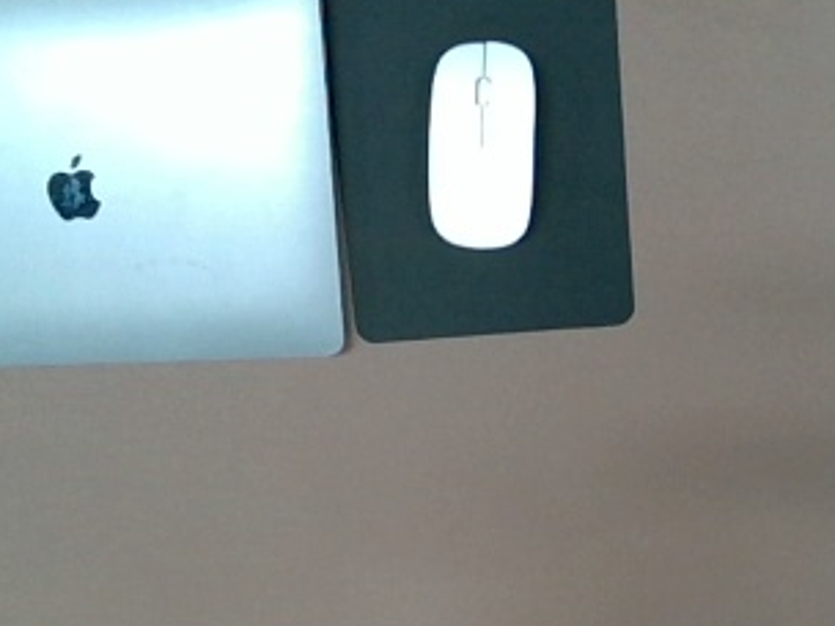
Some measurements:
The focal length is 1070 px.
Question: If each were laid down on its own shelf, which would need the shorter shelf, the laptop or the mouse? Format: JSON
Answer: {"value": "the mouse"}

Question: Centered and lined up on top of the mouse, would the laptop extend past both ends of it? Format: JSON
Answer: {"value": "yes"}

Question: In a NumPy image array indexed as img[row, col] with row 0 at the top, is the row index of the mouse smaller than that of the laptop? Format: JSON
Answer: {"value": "yes"}

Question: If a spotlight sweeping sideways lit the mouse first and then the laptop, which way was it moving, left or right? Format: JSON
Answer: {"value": "left"}

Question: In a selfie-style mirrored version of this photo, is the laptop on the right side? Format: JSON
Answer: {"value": "yes"}

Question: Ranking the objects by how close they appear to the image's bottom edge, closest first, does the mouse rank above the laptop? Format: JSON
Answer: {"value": "no"}

